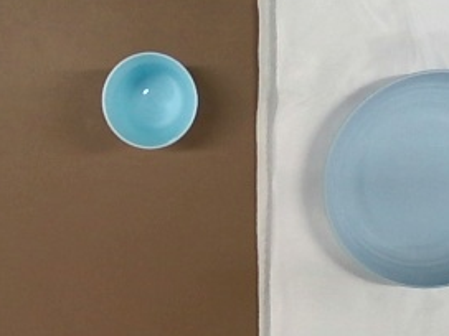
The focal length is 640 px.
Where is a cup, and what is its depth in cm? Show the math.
Location: (151, 101)
Opposite edges: (150, 53), (150, 149)
Span in pixels = 149 - 53 = 96 px
Actual span ≈ 8.3 cm
Distance from the camera = focal length * actual span / span in pixels = 640 * 8.3 / 96 = 55.3 cm
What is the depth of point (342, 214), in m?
0.592
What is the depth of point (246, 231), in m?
0.610
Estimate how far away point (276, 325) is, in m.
0.624
